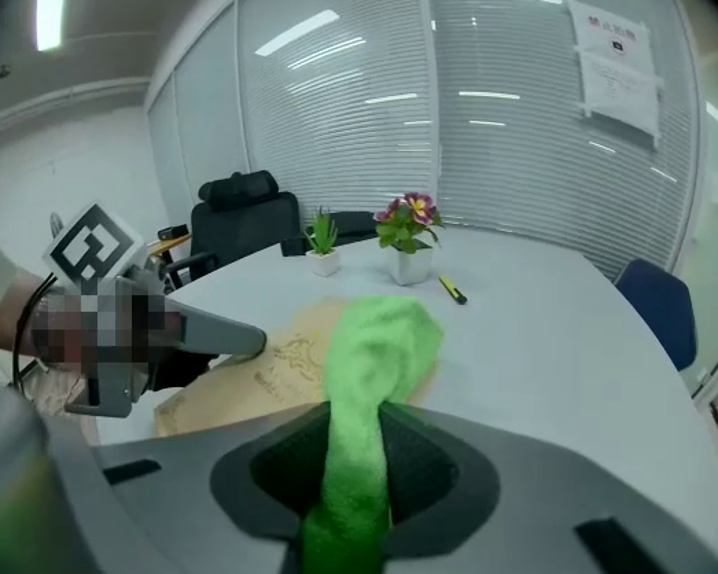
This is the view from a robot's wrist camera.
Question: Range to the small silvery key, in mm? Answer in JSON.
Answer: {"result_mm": null}

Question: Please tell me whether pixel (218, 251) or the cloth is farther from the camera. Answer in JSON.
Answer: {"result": "pixel (218, 251)"}

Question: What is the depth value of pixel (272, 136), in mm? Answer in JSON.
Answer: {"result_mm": 959}

